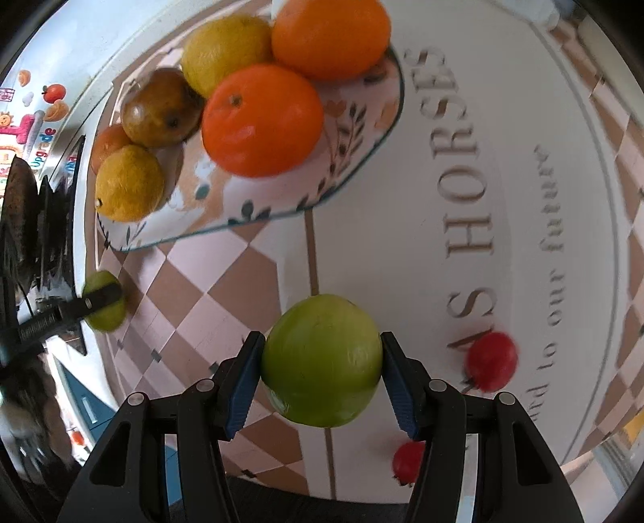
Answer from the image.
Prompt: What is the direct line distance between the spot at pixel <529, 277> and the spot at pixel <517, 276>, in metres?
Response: Around 0.009 m, point to point.

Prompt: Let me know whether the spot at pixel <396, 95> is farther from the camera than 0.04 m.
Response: yes

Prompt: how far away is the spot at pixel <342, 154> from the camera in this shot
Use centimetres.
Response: Maybe 11.3 cm.

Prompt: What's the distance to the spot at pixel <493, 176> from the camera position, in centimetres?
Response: I'd estimate 10.6 cm.

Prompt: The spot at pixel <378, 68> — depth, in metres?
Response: Looks like 0.096 m.

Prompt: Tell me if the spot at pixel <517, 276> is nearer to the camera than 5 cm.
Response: no

